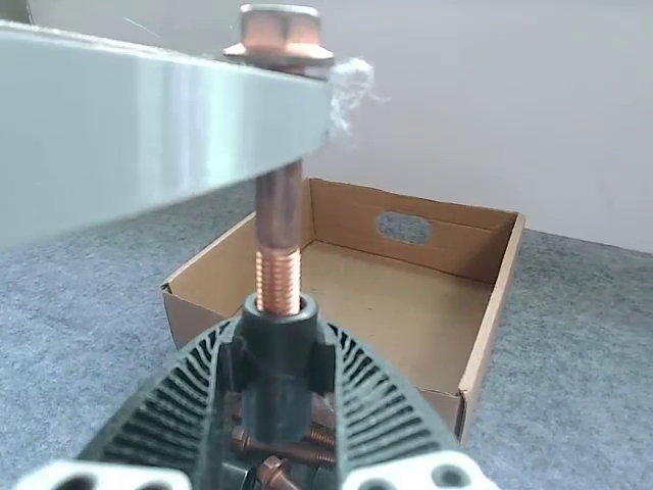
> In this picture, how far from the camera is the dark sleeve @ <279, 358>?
10.8 cm
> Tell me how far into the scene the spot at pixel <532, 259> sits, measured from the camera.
40.4 cm
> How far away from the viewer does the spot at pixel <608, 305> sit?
34.9 cm
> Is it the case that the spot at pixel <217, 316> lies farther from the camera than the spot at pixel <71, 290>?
No
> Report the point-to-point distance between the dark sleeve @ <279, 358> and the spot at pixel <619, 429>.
24.5 cm
